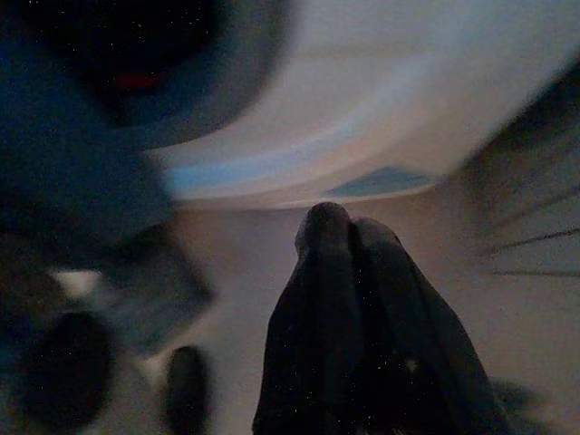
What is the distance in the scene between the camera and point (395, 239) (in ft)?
0.273

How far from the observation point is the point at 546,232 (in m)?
0.340

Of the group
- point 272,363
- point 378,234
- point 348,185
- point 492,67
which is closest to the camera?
point 272,363

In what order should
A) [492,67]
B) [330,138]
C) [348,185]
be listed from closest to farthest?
1. [492,67]
2. [330,138]
3. [348,185]

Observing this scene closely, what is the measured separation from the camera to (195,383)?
54.0 cm

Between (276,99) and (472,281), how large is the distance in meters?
0.443

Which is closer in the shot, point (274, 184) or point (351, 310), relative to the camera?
point (351, 310)

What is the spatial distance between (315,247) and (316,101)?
0.122 m

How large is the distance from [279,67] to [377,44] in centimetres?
4.3

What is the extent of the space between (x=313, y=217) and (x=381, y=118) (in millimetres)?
117

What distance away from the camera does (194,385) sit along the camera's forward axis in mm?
538

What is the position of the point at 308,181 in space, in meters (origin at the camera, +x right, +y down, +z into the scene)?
(0.015, -0.025, 0.296)

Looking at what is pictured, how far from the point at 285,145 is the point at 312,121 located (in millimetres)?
39

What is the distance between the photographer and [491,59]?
0.140 metres

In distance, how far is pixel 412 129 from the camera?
0.197 metres

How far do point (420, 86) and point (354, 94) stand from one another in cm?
2.9

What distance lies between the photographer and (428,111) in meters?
0.178

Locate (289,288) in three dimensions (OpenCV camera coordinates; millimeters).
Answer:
(0, 14, 68)

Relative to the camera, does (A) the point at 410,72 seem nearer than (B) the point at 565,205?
Yes

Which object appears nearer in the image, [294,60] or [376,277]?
[376,277]

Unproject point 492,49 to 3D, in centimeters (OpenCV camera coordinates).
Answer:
(7.4, -6.0, 13.5)

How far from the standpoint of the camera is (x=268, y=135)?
0.223 meters

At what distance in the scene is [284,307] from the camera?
6.5 centimetres
